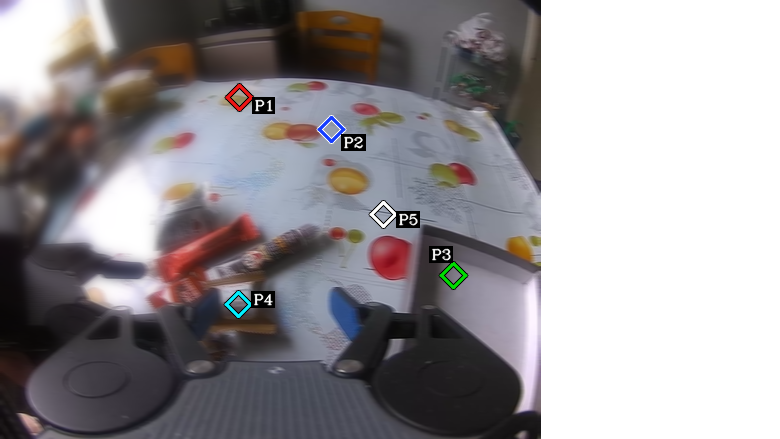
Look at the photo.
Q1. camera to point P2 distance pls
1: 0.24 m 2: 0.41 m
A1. 2: 0.41 m

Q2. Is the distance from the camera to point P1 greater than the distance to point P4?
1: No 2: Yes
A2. 2: Yes

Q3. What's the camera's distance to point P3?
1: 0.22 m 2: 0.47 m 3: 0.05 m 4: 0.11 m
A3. 1: 0.22 m

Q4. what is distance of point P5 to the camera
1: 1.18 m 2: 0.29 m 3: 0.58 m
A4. 2: 0.29 m

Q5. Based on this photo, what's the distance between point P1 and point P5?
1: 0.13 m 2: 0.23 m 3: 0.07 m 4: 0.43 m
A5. 4: 0.43 m

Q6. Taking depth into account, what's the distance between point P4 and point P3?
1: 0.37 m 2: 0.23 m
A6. 2: 0.23 m

